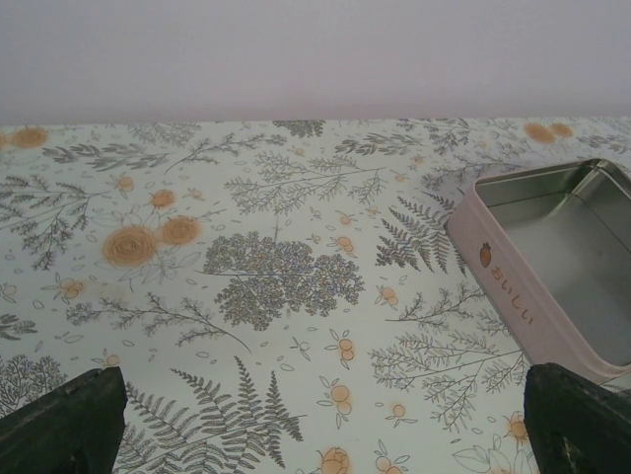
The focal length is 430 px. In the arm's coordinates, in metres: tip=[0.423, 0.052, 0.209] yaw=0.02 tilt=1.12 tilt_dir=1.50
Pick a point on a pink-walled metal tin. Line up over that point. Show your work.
Pink-walled metal tin: pixel (585, 267)
Where the gripper would land: below the image
Gap right in the image: about 0.296 m
Gap up in the image: about 0.201 m
Image right, in the arm's axes = (cos(yaw), sin(yaw)) = (cos(0.02), sin(0.02)) = (1.000, 0.020)
Image up, in the arm's axes = (-sin(yaw), cos(yaw)) = (-0.020, 1.000)
Move = gap right * image right + gap up * image up = 0.296 * (1.000, 0.020) + 0.201 * (-0.020, 1.000) = (0.292, 0.207) m
New position = tip + move = (0.423, 0.052) + (0.292, 0.207) = (0.715, 0.259) m
Distance to move = sqrt(0.292^2 + 0.207^2) = 0.358 m
Lined up before moving (within 0.02 m)? 0.358 >= 0.02, so no
